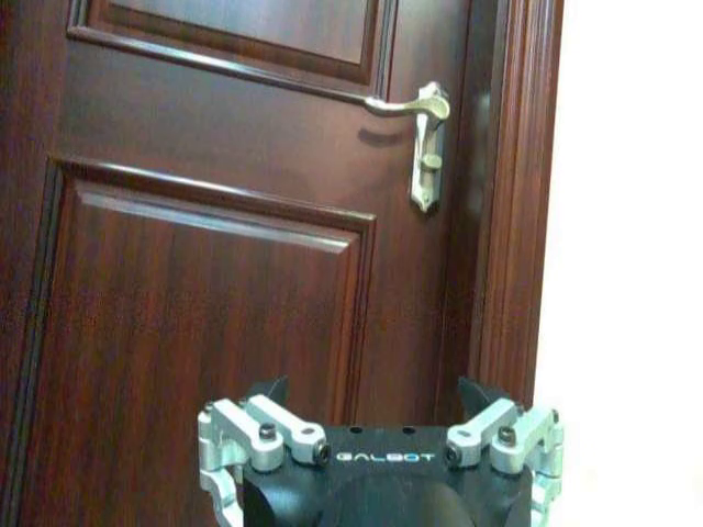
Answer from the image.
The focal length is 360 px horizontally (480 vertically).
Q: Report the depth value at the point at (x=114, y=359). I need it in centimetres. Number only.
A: 47.4
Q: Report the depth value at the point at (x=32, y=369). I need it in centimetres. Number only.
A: 46.1
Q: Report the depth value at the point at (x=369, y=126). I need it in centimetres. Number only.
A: 52.9
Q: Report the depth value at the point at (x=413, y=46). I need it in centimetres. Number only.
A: 54.4
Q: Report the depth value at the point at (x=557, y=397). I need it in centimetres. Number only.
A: 45.6
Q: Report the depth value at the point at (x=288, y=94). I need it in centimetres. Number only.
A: 51.5
